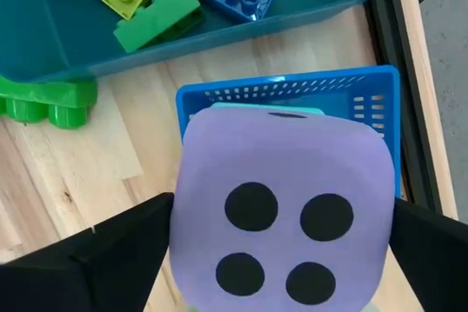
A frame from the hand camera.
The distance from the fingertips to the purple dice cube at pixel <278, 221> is 1.7 cm.
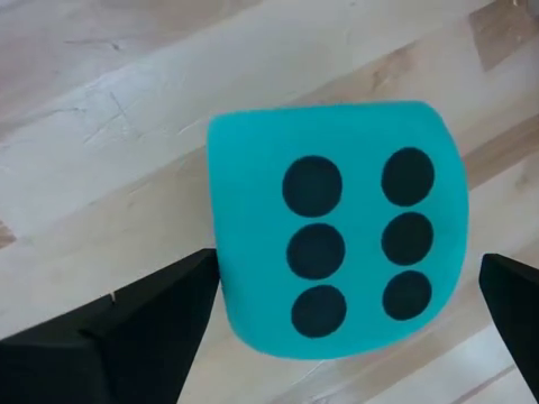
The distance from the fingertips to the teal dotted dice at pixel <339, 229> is 1.1 cm.
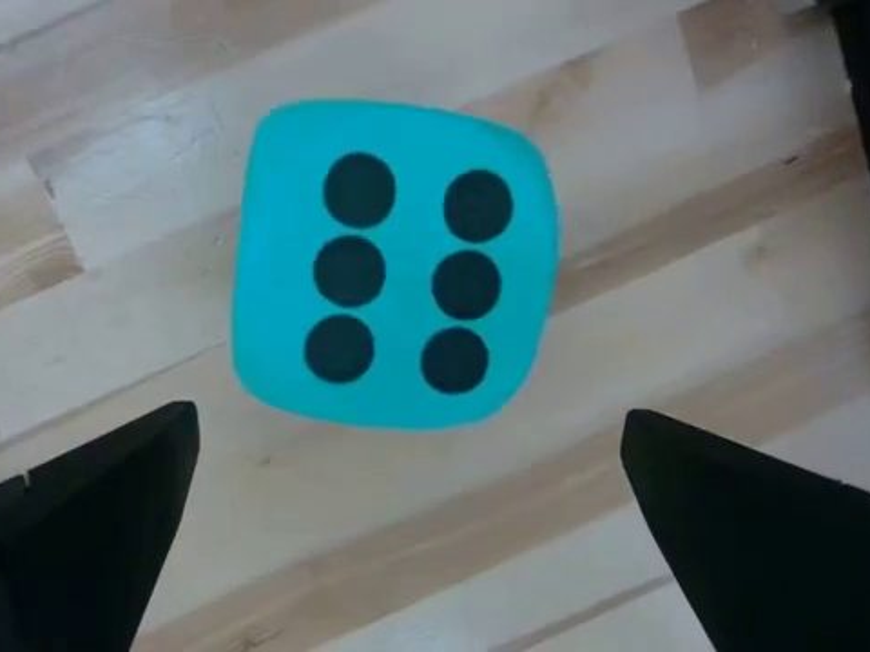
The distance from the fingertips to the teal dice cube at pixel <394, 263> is 4.6 cm.
